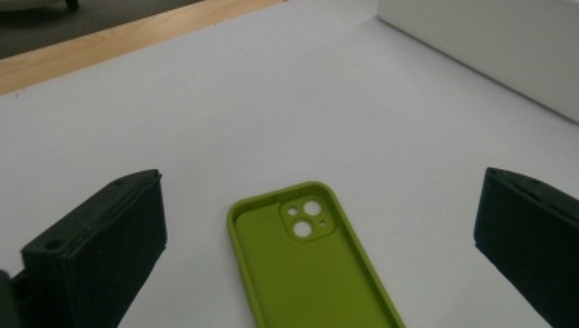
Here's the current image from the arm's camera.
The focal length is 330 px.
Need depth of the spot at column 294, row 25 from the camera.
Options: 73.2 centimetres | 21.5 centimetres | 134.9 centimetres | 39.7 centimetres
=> 39.7 centimetres
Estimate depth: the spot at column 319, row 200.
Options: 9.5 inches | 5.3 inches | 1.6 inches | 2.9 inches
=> 9.5 inches
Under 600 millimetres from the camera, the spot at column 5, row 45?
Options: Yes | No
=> No
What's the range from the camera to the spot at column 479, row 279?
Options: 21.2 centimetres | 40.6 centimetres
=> 21.2 centimetres
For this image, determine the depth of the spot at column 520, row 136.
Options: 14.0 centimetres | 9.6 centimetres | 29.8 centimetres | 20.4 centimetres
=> 29.8 centimetres
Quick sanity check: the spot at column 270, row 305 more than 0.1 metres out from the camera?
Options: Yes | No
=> Yes
